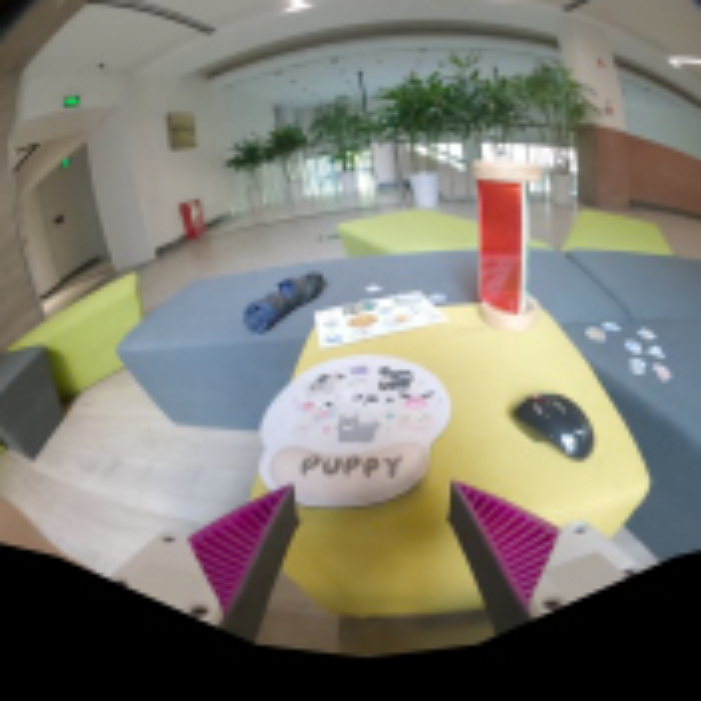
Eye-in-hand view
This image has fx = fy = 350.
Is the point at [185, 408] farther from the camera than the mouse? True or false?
true
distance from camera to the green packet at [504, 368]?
I can't spot any green packet.
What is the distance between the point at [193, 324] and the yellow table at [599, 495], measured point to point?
approximately 0.904 m
